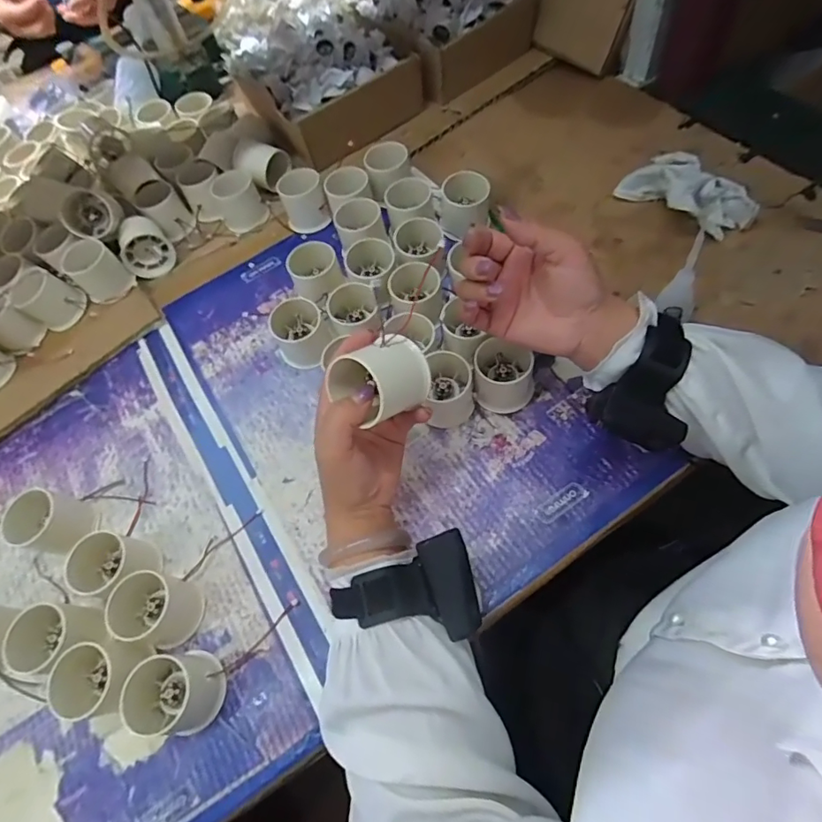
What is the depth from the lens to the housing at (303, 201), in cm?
58.6
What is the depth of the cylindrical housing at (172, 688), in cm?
36.9
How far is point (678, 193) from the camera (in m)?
0.499
